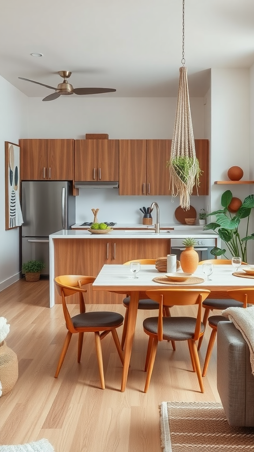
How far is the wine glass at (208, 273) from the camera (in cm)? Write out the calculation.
Endpoints: (207, 263), (207, 280)
Actual size ≈ 12.3 cm
Size in the image = 280 - 263 = 17 px
Focal length ≈ 420 px
Depth = focal length · actual size / size in the image = 420 · 12.3 / 17 = 303.9 cm
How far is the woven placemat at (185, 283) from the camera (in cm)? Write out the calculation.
Endpoints: (152, 280), (204, 281)
Actual size ≈ 37.2 cm
Size in the image = √((204 - 152)² + (281 - 280)²) = 52 px
Depth = focal length · actual size / size in the image = 420 · 37.2 / 52 = 300.5 cm
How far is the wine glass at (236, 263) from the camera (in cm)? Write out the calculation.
Endpoints: (236, 256), (236, 271)
Actual size ≈ 11.6 cm
Size in the image = 271 - 256 = 15 px
Depth = focal length · actual size / size in the image = 420 · 11.6 / 15 = 324.8 cm
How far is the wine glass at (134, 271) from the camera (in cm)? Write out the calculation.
Endpoints: (134, 261), (134, 278)
Actual size ≈ 12.3 cm
Size in the image = 278 - 261 = 17 px
Depth = focal length · actual size / size in the image = 420 · 12.3 / 17 = 303.9 cm
